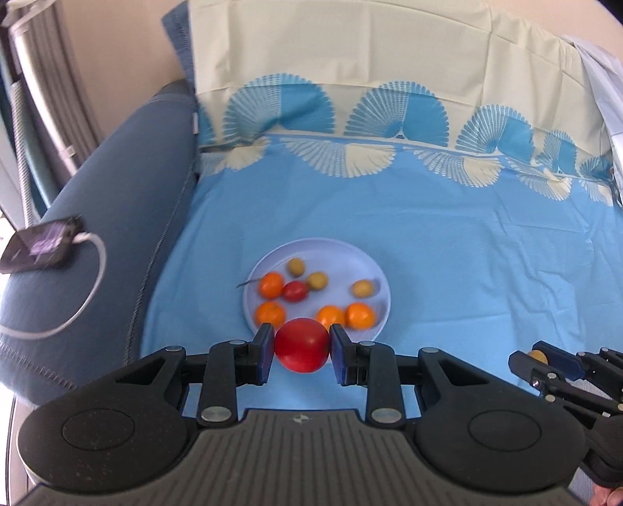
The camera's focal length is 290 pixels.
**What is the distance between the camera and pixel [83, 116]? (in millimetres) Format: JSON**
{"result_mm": 670}

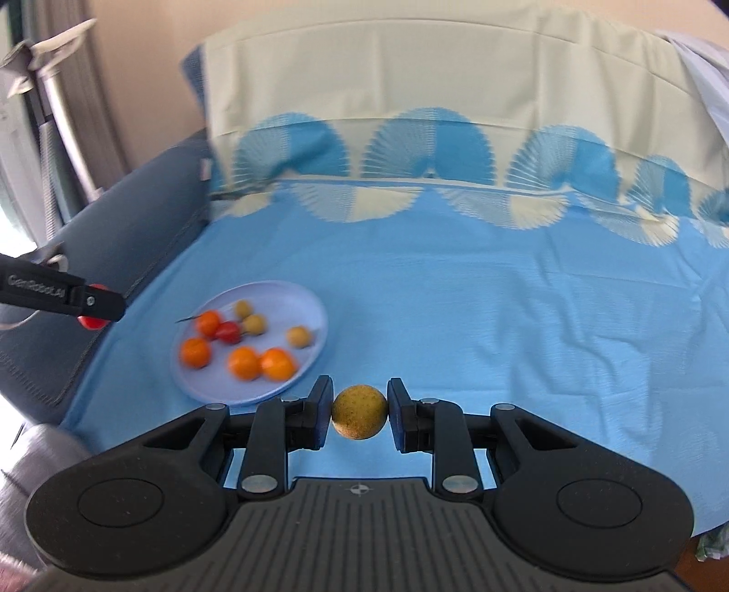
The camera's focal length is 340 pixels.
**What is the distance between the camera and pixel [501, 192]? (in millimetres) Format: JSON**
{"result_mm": 606}

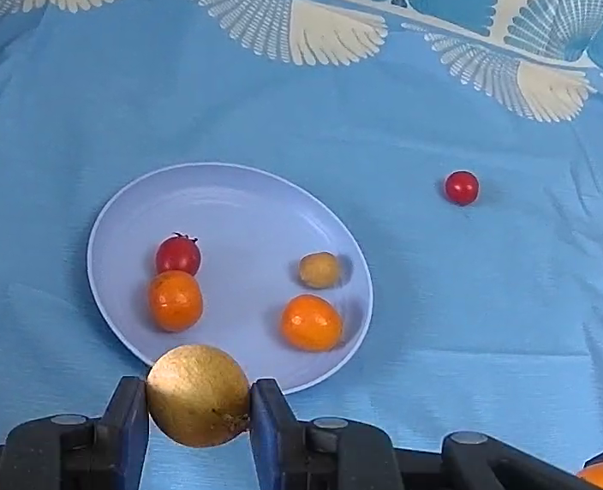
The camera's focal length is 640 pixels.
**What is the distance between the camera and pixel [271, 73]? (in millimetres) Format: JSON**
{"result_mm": 610}

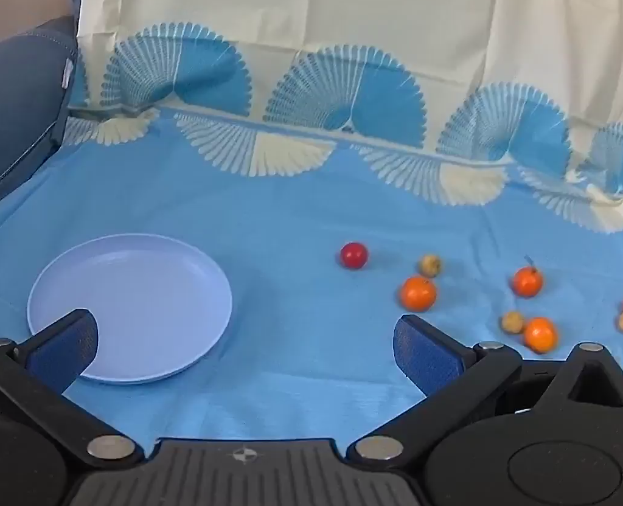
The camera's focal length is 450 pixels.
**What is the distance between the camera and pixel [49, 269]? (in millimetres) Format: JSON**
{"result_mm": 405}

